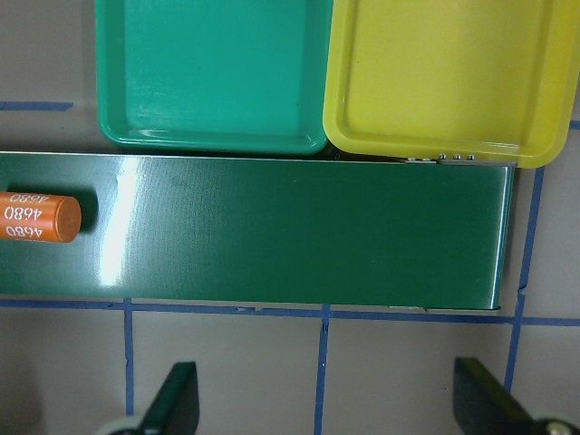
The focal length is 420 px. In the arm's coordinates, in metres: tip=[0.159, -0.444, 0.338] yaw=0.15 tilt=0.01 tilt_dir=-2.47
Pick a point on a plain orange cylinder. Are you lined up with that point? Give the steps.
Plain orange cylinder: at (31, 217)
Where the gripper would land: (306, 242)
Offset right in the picture ≈ -0.262 m
Offset up in the picture ≈ 0.038 m
Picture right, in the arm's axes = (cos(yaw), sin(yaw)) = (cos(0.15), sin(0.15)) = (0.989, 0.149)
Picture up, in the arm's axes = (-sin(yaw), cos(yaw)) = (-0.149, 0.989)
Move = offset right * picture right + offset up * picture up = -0.262 * (0.989, 0.149) + 0.038 * (-0.149, 0.989) = (-0.265, -0.001) m
Target = tip + move = (0.159, -0.444) + (-0.265, -0.001) = (-0.106, -0.445) m
Length of the move = sqrt((-0.265)^2 + (-0.001)^2) = 0.265 m
Lined up (within 0.02 m)? 0.265 >= 0.02, so no
